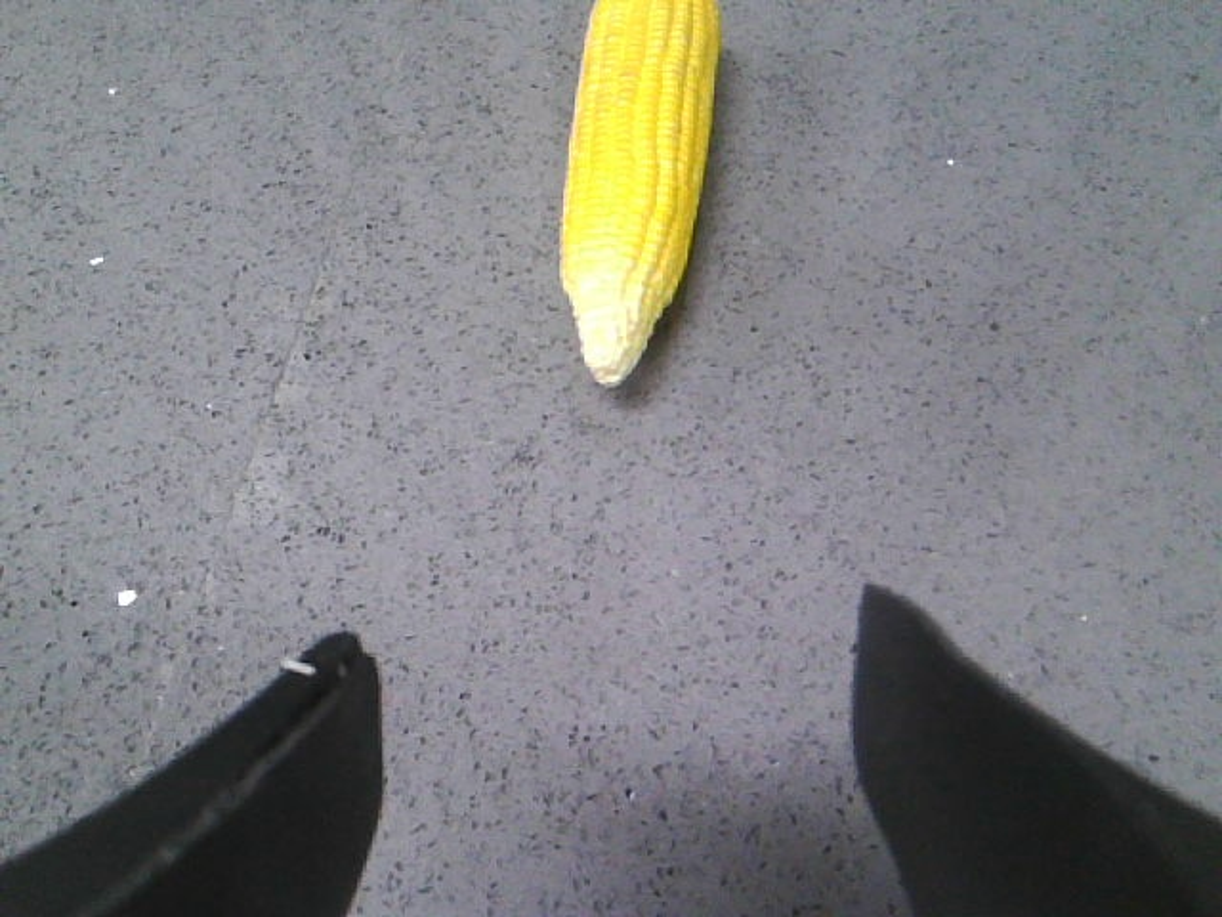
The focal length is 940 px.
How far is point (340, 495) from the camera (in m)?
0.288
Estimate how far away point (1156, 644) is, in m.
0.268
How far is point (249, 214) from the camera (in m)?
0.348
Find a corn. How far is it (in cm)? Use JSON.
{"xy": [642, 115], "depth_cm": 31.4}
